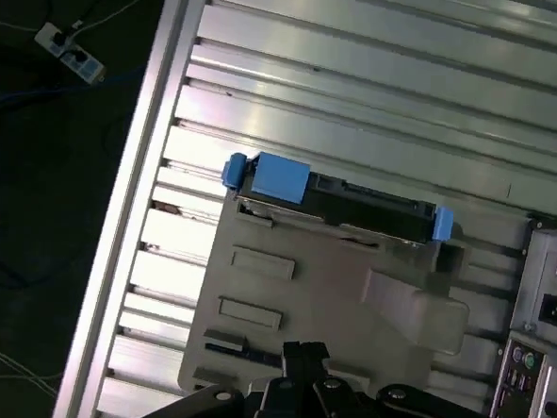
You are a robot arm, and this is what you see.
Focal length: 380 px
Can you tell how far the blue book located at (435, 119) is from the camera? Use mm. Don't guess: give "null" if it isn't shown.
null

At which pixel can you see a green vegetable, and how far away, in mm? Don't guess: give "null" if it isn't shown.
null

